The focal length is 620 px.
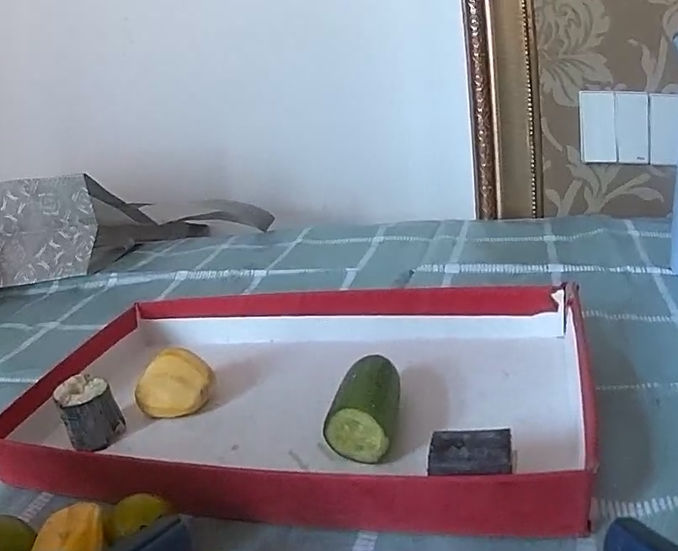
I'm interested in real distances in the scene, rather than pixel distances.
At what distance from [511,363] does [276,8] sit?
68.3cm

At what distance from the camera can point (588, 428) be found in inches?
9.75

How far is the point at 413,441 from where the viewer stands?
30.3 centimetres

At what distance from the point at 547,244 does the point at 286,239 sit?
28.8 centimetres

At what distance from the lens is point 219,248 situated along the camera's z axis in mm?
715

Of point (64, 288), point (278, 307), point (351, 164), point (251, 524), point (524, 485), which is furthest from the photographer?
point (351, 164)

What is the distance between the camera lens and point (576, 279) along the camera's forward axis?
19.63 inches

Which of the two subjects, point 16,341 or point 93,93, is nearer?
point 16,341

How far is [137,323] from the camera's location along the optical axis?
1.515ft

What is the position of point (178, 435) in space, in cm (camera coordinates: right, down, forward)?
(-9.1, 8.7, 33.6)

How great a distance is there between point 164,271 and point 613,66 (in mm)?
570

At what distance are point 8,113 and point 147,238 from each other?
1.557 ft

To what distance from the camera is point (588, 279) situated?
496 mm

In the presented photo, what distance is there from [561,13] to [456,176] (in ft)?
0.899

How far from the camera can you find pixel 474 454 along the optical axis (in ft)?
0.768

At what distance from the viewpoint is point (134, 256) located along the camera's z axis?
73.2cm

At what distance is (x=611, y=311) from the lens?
0.433 m

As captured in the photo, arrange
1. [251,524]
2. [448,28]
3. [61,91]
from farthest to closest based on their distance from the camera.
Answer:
1. [61,91]
2. [448,28]
3. [251,524]

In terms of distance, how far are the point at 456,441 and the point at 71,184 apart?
1.873 feet

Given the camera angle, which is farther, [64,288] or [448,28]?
[448,28]

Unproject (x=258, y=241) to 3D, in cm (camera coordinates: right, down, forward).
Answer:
(-9.2, -4.0, 71.8)

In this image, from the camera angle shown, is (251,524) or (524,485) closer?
(524,485)

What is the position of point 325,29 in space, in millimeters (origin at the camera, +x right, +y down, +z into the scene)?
(-24, -348, 840)
